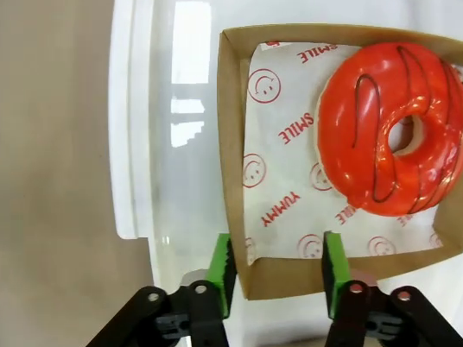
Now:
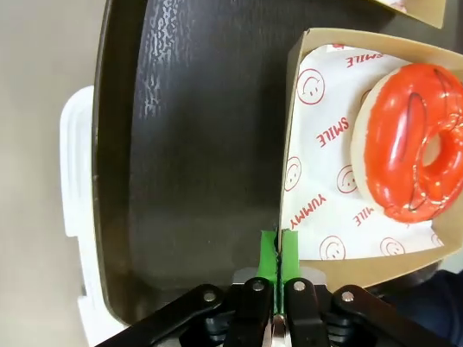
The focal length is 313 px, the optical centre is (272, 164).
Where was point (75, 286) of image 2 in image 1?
hidden
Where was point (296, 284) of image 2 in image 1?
on the gripper
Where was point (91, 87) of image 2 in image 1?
out of view
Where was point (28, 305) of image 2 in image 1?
out of view
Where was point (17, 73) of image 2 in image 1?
out of view
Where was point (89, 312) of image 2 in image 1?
out of view
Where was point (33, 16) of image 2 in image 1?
out of view
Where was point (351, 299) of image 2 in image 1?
on the gripper
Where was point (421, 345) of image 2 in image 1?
on the gripper
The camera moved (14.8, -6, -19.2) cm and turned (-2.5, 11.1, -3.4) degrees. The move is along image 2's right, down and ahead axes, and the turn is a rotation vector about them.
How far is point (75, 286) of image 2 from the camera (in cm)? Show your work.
Same point in image 1: hidden, so can't triangulate
Depth: about 36.0 cm
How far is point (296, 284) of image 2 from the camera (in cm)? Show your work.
Same point in image 1: it moves with the camera, so can't triangulate
Depth: about 10.2 cm
